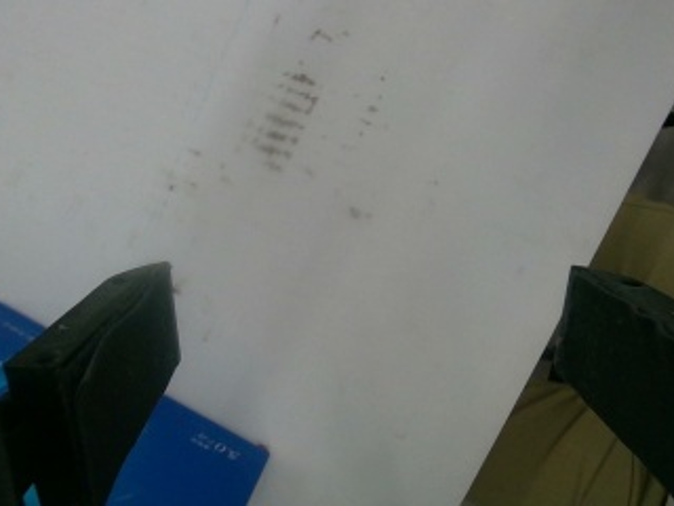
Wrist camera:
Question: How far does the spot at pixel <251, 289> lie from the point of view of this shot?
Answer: Around 13.2 in.

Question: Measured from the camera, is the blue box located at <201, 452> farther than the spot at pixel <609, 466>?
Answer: no

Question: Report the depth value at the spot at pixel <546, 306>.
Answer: About 12.8 in.

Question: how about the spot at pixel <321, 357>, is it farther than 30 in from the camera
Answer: no

